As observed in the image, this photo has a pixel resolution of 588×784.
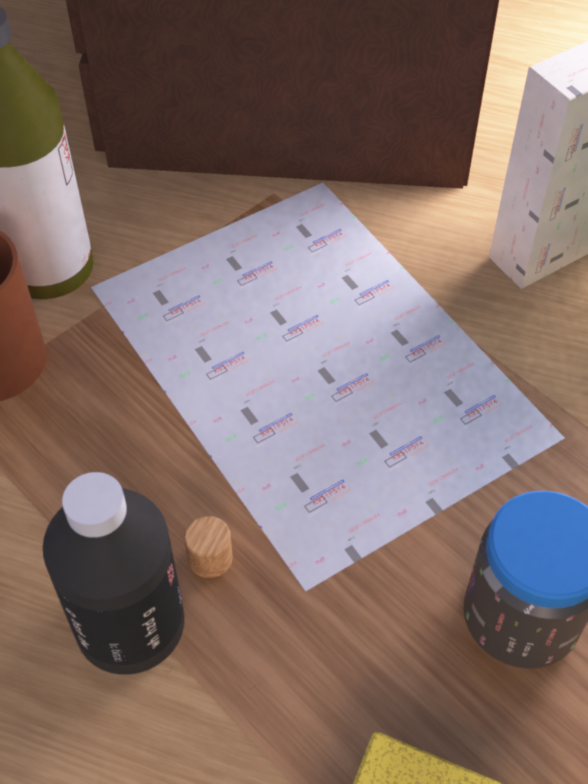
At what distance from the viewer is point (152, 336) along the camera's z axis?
78.7 cm

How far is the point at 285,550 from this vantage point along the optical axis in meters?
0.684

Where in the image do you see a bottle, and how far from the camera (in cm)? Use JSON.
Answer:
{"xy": [115, 575], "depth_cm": 55.0}

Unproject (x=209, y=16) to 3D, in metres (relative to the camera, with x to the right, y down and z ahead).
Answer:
(-0.060, -0.267, 0.768)

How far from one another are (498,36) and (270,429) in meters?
0.482

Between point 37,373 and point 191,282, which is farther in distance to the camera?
point 191,282

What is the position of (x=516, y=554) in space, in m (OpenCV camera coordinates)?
(0.119, 0.087, 0.576)

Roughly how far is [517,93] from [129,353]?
0.427m

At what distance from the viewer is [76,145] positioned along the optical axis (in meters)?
0.909

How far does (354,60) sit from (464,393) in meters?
0.256

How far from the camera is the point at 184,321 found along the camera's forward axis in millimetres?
795

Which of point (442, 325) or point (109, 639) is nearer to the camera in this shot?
point (109, 639)

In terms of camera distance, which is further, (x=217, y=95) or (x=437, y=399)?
(x=217, y=95)

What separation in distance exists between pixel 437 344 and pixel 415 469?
10.9cm

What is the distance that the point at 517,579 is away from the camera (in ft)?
1.863

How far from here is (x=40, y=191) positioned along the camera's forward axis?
727 millimetres

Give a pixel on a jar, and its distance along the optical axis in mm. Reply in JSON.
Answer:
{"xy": [530, 580], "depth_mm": 567}

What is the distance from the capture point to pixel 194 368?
0.770 metres

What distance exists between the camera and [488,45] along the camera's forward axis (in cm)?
77.0
